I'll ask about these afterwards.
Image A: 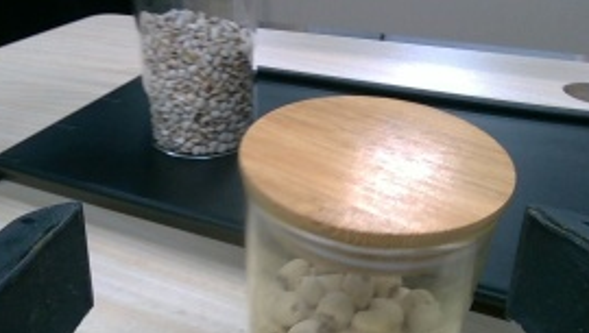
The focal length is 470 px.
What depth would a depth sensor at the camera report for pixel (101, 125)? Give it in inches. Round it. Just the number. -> 12
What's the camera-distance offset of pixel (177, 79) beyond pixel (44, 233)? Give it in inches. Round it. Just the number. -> 7
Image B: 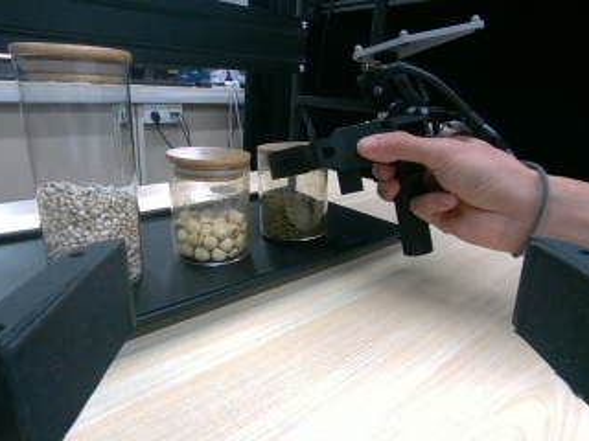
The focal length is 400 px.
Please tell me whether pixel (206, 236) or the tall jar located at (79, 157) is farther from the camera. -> pixel (206, 236)
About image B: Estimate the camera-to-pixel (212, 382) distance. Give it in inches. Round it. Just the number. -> 8
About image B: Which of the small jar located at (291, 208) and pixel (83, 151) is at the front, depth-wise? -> pixel (83, 151)
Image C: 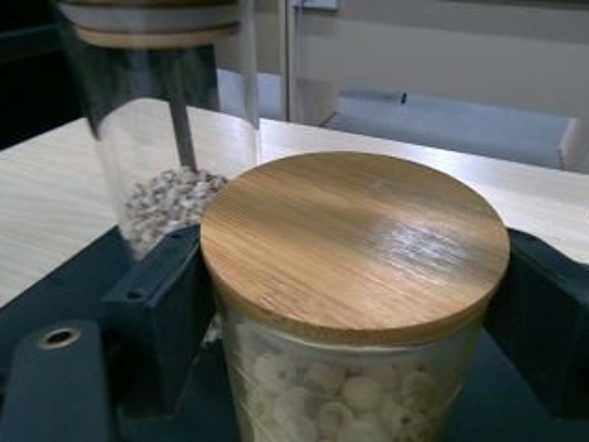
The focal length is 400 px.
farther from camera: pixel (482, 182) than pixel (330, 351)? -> yes
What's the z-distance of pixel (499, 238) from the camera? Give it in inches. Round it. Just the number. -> 3
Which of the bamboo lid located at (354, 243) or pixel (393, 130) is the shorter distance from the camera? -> bamboo lid located at (354, 243)
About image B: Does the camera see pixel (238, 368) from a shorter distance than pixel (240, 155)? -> yes
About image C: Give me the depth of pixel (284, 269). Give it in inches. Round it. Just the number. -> 3
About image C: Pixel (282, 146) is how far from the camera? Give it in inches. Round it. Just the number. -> 17
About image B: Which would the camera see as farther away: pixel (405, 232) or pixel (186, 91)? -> pixel (186, 91)
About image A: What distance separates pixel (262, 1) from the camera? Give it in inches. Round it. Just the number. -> 73
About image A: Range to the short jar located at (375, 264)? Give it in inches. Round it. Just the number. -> 4
